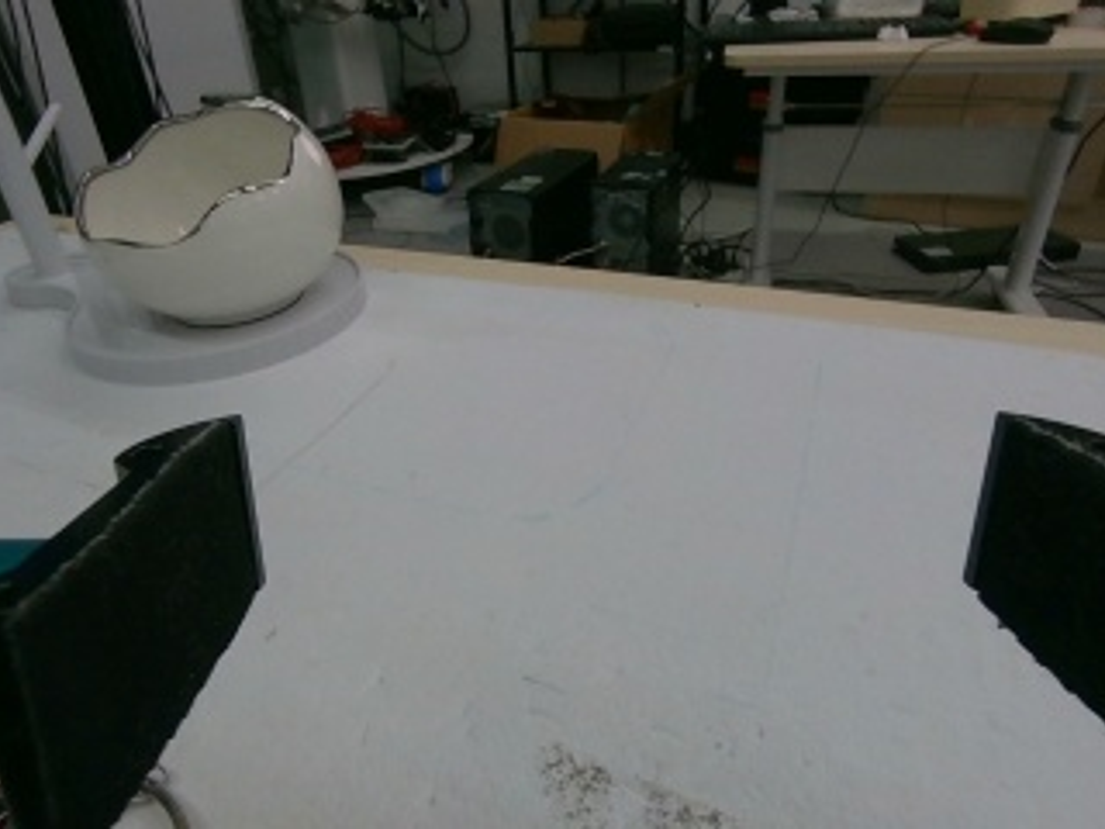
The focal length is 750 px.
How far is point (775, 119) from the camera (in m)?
1.58
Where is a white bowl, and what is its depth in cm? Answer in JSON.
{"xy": [222, 215], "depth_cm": 35.2}
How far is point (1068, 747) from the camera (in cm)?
19.0
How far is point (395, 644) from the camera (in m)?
0.23
